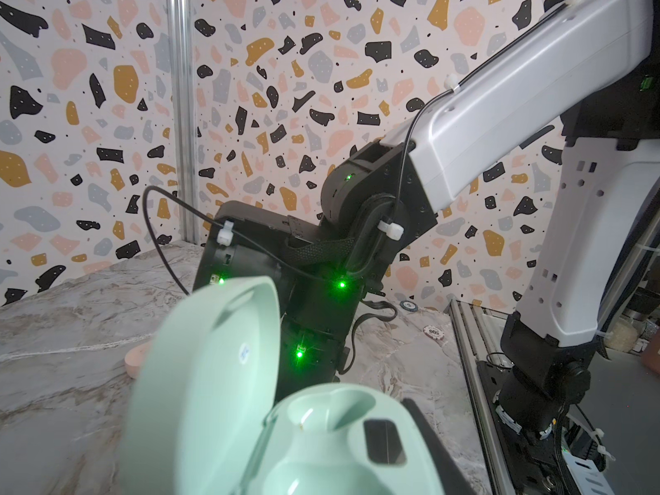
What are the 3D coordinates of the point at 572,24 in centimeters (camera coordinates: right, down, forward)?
(15.8, -13.5, 18.1)

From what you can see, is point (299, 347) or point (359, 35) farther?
point (359, 35)

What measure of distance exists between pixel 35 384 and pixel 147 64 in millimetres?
580

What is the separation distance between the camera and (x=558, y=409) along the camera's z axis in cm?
32.7

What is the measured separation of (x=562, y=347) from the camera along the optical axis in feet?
0.962

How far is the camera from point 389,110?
2.011ft

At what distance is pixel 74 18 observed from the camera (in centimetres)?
48.0

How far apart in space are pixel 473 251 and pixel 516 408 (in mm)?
367

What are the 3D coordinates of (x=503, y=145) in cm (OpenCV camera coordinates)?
(12.4, -6.7, 19.6)

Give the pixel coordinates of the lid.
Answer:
(205, 376)

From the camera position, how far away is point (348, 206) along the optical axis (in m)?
0.189

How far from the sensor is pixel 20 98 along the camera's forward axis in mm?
435

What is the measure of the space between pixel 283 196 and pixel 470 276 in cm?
50.5

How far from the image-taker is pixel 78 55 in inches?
19.38

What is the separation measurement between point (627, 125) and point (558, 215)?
8.6 centimetres

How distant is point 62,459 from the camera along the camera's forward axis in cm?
25.6

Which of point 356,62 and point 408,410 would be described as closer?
point 408,410

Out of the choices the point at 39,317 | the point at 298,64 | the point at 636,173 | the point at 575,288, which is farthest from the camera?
the point at 298,64
